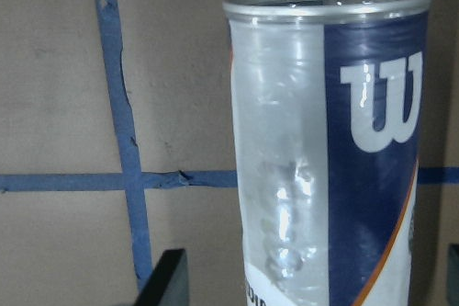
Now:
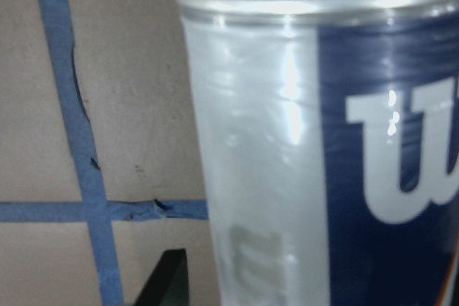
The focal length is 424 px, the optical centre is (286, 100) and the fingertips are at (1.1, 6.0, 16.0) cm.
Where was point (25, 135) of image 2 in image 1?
[80, 119]
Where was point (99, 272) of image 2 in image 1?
[132, 233]
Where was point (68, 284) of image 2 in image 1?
[107, 243]
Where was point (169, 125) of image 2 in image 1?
[192, 110]
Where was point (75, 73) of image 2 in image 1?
[122, 71]
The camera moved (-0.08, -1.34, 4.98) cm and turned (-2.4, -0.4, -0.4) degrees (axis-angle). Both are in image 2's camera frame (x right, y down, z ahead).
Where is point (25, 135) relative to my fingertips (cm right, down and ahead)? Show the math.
Match in image 1: (80, 119)
Lens distortion: small
Corrected for the turn = (80, 119) rotated by (2.4, 0.4, 0.4) degrees = (84, 100)
Disparity in x = 84 − 25 = 59 px
Pixels from centre = 84 − 286 = -202 px
Depth = (focal length × move right − pixels from centre × move ahead) ÷ disparity = (424 × (-0.08) − (-202) × 4.98) ÷ 59 = (-33.92 − (-1005.96)) ÷ 59 = 972.04 ÷ 59 = 16.5 cm
Right of the camera = (x − centre x) × depth ÷ focal length = (25 − 286) × 16.5 ÷ 424 = -10.2 cm
Down from the camera = (y − centre y) × depth ÷ focal length = (135 − 100) × 16.5 ÷ 424 = 1.4 cm
Offset = (right, down, depth) − fingertips = (-10.2, 1.4, 16.5) − (1.1, 6.0, 16.0) = (-11.3, -4.6, 0.5) cm
If I closed now, would that point be between the fingertips? no
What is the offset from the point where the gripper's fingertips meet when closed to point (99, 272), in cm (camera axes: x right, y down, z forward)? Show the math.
Match in image 1: (132, 233)
Lens distortion: small
Corrected for the turn = (132, 233) rotated by (2.4, 0.4, 0.4) degrees = (136, 212)
Disparity in y = 212 − 272 = -60 px
Pixels from centre = 212 − 100 = 112 px
Depth = (focal length × move down − pixels from centre × move ahead) ÷ disparity = (424 × (-1.34) − 112 × 4.98) ÷ (-60) = (-568.16 − 557.76) ÷ (-60) = -1125.92 ÷ (-60) = 18.8 cm
Right of the camera = (x − centre x) × depth ÷ focal length = (99 − 286) × 18.8 ÷ 424 = -8.3 cm
Down from the camera = (y − centre y) × depth ÷ focal length = (272 − 100) × 18.8 ÷ 424 = 7.6 cm
Offset = (right, down, depth) − fingertips = (-8.3, 7.6, 18.8) − (1.1, 6.0, 16.0) = (-9.4, 1.6, 2.8) cm
If I closed now, would that point be between the fingertips? no
